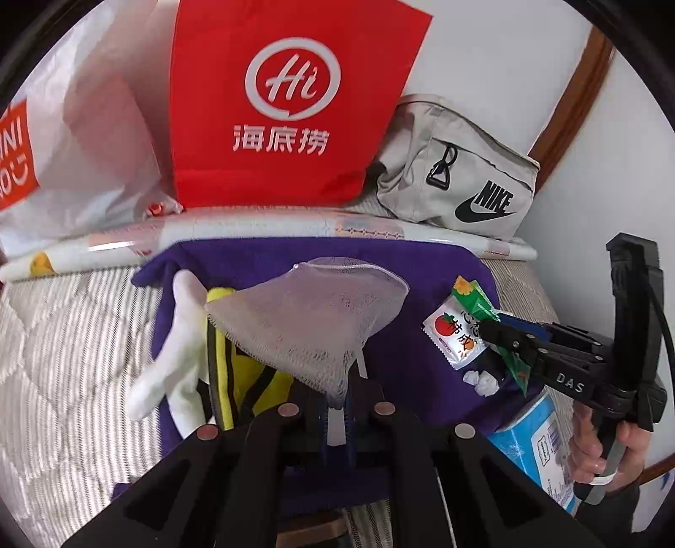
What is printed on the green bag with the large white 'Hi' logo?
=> The bag is red, not green; Chinese characters are printed below the logo.
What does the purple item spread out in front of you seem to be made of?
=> Soft fabric, like towelling.
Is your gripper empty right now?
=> No, it's holding whitish mesh material.
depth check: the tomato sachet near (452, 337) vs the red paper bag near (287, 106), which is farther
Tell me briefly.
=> My answer is the tomato sachet.
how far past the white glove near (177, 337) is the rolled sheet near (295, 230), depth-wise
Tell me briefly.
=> 11.3 cm.
